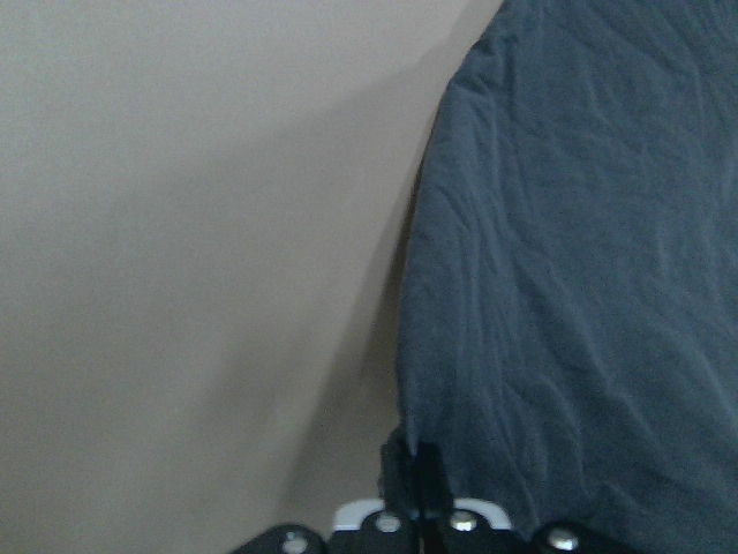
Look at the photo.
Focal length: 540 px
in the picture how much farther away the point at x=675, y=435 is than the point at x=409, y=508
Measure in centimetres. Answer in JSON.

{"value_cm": 11.4}

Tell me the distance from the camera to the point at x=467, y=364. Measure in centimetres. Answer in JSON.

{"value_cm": 19.0}

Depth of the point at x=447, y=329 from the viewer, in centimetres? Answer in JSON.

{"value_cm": 18.7}

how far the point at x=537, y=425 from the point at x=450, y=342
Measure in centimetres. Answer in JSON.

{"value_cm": 5.2}

